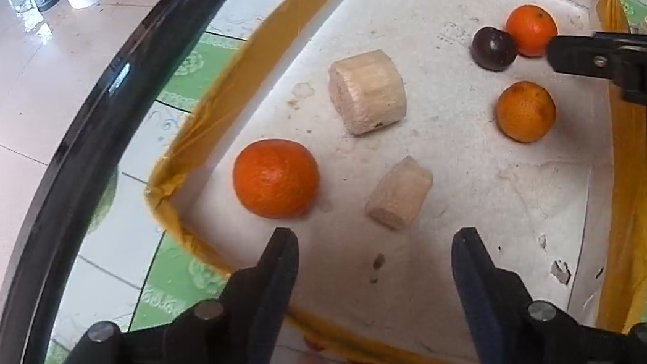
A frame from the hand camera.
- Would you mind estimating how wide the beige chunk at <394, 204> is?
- 19mm
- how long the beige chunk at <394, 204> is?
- 28mm
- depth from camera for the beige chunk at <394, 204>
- 145mm
